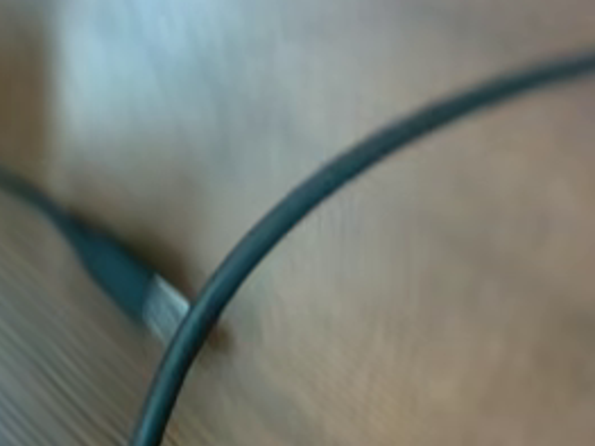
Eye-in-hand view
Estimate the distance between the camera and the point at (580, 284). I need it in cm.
18.1
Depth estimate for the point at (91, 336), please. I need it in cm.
19.3
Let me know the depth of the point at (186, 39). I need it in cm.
21.2
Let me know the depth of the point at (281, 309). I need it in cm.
18.8
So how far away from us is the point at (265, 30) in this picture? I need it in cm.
20.9
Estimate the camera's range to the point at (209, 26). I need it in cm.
21.2
